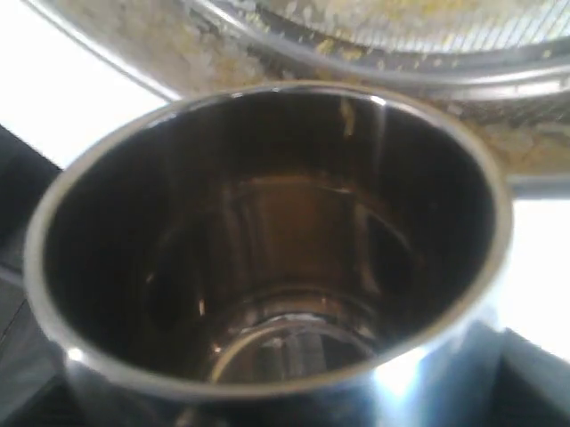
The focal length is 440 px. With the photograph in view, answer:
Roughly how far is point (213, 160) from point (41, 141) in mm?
435

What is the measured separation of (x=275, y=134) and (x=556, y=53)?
10.2 centimetres

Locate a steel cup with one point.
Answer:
(266, 268)

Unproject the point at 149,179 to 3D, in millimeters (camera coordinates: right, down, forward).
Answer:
(-34, -4, 110)

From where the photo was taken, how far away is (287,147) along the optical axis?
0.392 ft

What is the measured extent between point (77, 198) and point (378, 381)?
2.76 inches

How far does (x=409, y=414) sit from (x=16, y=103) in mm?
458

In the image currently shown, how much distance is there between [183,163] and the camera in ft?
0.38

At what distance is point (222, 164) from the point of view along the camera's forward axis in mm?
121

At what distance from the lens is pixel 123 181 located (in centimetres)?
10.5

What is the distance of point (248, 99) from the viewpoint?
113 mm

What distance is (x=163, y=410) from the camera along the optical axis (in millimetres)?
60

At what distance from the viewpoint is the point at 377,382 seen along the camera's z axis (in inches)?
2.42

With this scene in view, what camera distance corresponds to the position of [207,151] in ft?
0.39

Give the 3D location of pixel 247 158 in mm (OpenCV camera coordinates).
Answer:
(-10, -10, 121)
